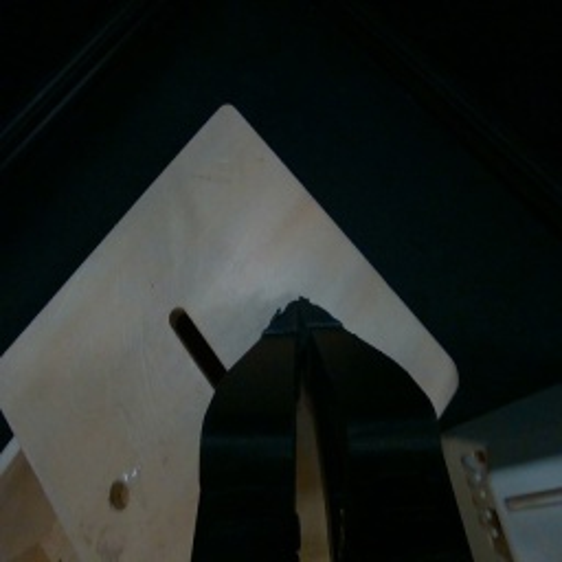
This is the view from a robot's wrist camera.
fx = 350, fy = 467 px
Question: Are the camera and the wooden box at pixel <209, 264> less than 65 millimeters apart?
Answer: nope

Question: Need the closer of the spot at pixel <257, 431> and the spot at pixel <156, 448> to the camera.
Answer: the spot at pixel <257, 431>

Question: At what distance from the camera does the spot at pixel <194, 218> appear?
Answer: 145 millimeters

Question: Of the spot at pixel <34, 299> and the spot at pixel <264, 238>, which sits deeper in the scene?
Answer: the spot at pixel <34, 299>

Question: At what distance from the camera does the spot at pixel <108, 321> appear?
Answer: 136 millimeters

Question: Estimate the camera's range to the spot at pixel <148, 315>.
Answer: 137 millimeters

